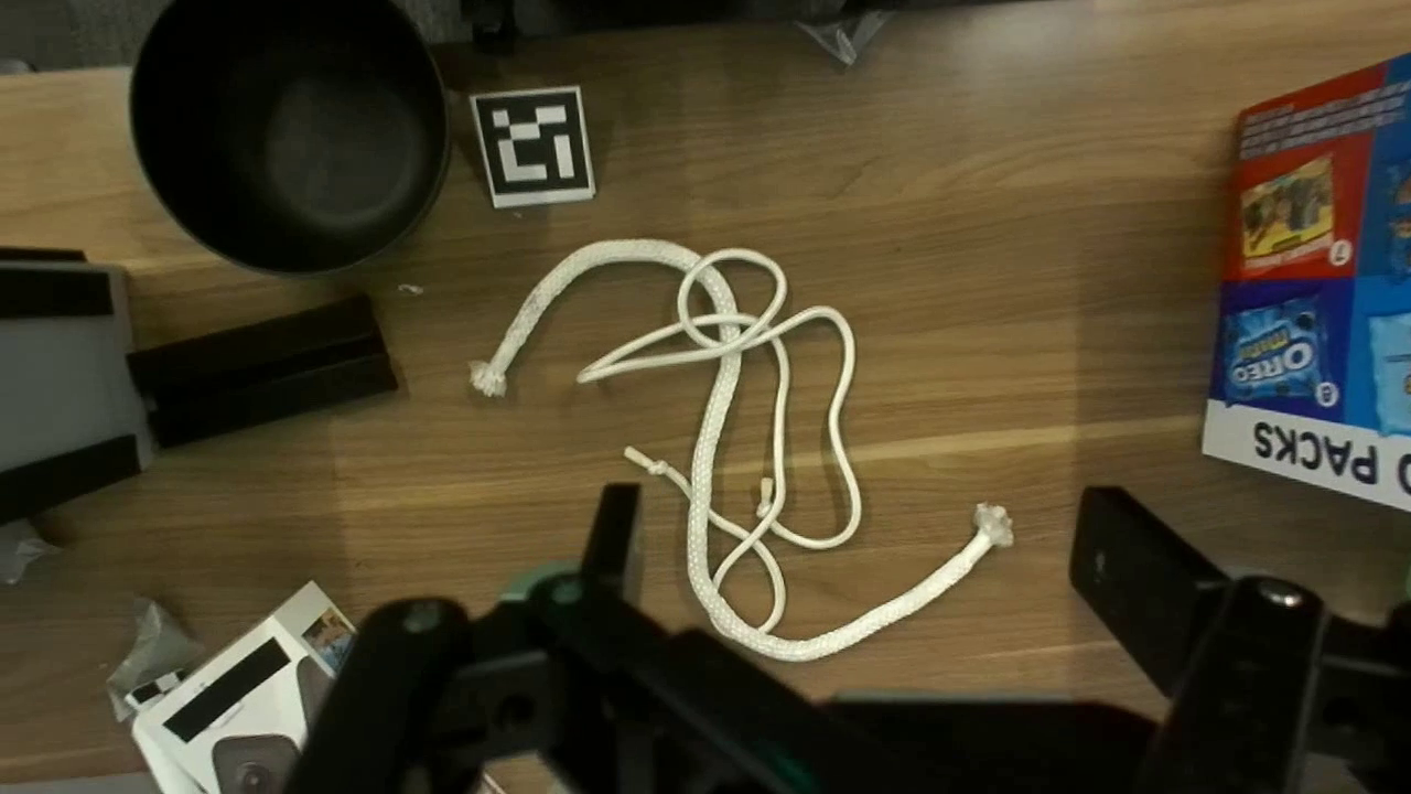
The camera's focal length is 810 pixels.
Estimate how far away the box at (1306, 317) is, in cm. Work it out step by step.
Actual size ~ 23.5 cm
Opposite edges: (1306, 88), (1306, 481)
Size in the image = 481 - 88 = 393 px
Distance from the camera = focal length * actual size / size in the image = 810 * 23.5 / 393 = 48.4 cm
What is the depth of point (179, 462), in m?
0.538
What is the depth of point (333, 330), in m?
0.516
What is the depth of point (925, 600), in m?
0.571
